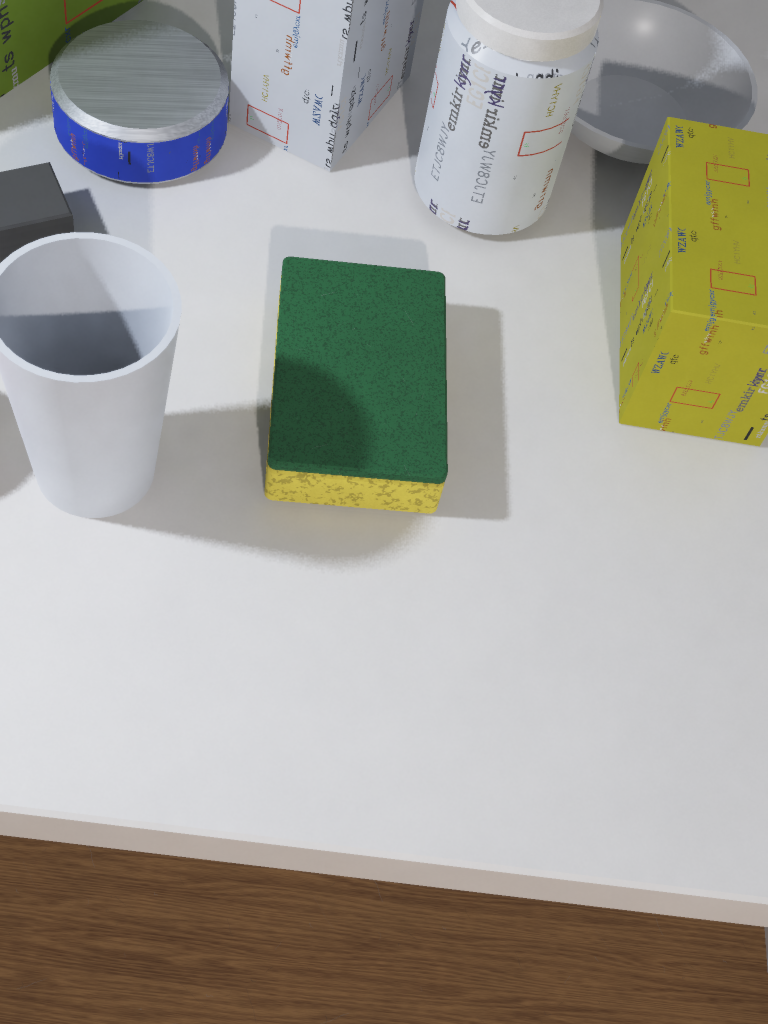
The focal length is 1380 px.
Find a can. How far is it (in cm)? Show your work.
Position in the image: (139, 101)
Edges: (52, 102), (227, 102)
Size in pixels = 227 − 52 = 175 px
True size ≈ 8.2 cm
Depth = focal length × true size / size in pixels = 1380 × 8.2 / 175 = 64.7 cm
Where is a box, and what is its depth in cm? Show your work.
Position in the image: (697, 287)
Edges: (693, 121), (693, 435)
Size in pixels = 435 − 121 = 314 px
True size ≈ 14.2 cm
Depth = focal length × true size / size in pixels = 1380 × 14.2 / 314 = 62.4 cm
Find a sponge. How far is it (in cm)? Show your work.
Position in the image: (359, 387)
Edges: (273, 378), (446, 391)
Size in pixels = √((446 − 273)² + (391 − 378)²) = 173 px
True size ≈ 7.3 cm
Depth = focal length × true size / size in pixels = 1380 × 7.3 / 173 = 58.2 cm
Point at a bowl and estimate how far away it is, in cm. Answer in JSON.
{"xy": [659, 78], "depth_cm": 75.6}
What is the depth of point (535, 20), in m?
0.585
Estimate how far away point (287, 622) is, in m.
0.554
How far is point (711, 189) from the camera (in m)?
0.606
